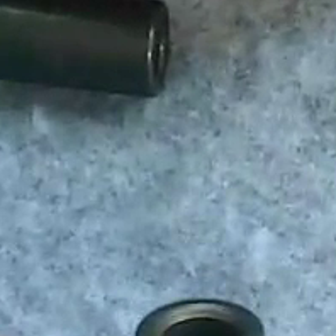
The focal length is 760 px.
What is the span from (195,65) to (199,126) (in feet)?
0.040

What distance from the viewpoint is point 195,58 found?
0.507 ft

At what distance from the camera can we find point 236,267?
0.476ft

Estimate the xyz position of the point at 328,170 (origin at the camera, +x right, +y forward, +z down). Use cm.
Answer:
(3.1, 14.7, 0.0)

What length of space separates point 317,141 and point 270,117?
0.41 inches

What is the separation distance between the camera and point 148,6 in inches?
5.78

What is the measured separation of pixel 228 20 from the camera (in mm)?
155

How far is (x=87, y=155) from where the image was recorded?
15.3cm

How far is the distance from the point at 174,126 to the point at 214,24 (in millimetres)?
22

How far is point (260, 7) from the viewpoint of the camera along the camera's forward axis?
155 mm

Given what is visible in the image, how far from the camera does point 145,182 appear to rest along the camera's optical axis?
0.151m

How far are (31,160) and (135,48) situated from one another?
0.100ft

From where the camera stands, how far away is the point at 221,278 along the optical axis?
14.5 cm

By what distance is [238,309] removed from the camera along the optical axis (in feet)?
0.368

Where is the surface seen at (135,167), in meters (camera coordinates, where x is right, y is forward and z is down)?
(-0.006, 0.151, 0.000)

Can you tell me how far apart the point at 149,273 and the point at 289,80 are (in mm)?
47

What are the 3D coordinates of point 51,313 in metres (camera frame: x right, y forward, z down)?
(-0.022, 0.148, 0.027)
